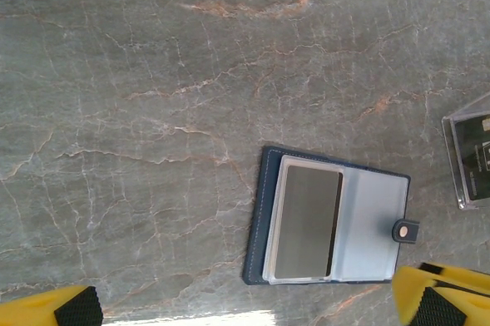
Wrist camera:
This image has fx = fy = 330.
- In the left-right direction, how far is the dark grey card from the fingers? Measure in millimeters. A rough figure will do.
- Probably 39 mm right.
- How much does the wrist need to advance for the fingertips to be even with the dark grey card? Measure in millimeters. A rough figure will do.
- 147 mm from the fingertips.
